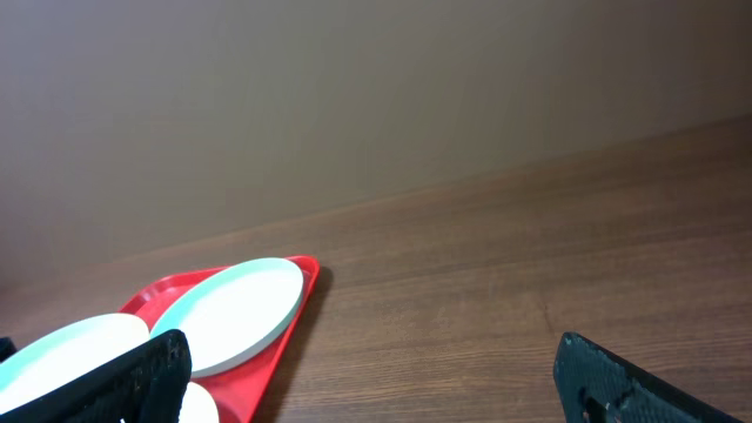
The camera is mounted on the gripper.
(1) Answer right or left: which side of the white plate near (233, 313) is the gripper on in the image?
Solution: right
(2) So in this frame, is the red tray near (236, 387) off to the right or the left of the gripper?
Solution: left
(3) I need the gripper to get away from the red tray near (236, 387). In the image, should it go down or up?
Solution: up
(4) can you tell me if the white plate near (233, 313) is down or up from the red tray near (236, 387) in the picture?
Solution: up
